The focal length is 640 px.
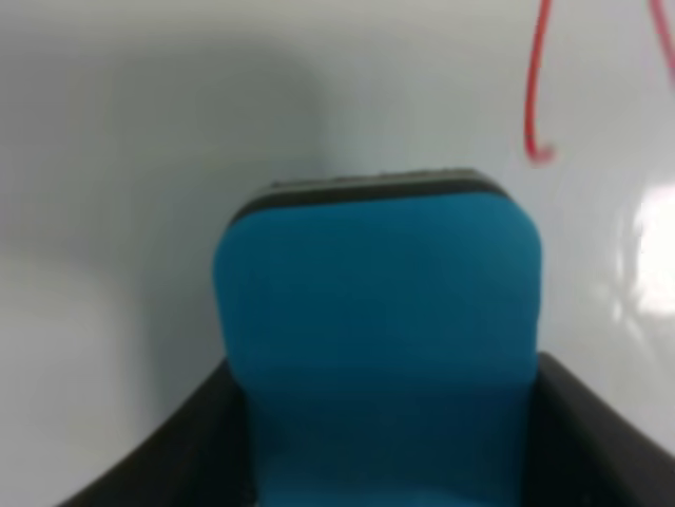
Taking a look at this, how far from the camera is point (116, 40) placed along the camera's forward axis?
13.9cm

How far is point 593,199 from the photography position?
15.5cm

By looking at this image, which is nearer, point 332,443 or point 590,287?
point 332,443

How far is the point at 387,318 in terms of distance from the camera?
99mm

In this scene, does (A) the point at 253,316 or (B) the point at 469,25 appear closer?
(A) the point at 253,316

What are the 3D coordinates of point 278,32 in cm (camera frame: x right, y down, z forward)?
(-1.2, -4.7, 14.0)

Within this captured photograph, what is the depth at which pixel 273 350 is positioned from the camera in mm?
101

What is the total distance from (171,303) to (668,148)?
123 millimetres

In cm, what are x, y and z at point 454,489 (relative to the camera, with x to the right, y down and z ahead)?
(2.0, 4.1, 11.0)

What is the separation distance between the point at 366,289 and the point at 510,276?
0.071 feet

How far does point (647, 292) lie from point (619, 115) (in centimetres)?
4.4

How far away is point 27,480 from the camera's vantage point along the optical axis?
0.17m

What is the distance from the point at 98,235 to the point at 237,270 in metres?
0.07

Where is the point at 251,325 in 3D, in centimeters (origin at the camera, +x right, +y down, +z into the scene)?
(-1.3, 1.2, 10.0)

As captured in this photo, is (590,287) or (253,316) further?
(590,287)

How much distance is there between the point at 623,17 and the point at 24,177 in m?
0.14

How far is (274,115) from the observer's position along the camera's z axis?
0.474 ft

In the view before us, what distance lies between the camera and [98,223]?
148 mm

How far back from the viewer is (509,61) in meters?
0.15

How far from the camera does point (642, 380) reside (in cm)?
16.4

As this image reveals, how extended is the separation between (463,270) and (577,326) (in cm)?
7.8
